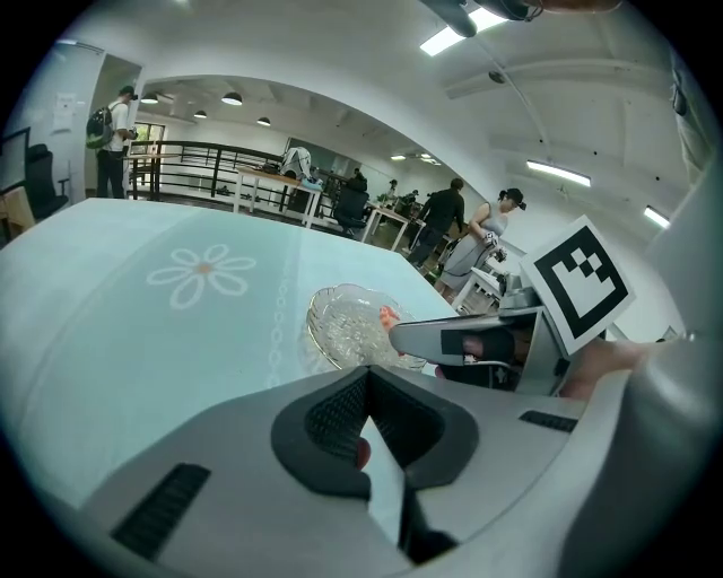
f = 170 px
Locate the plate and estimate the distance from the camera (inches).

(338,331), 8 in

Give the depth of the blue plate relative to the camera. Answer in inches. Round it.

Not in view

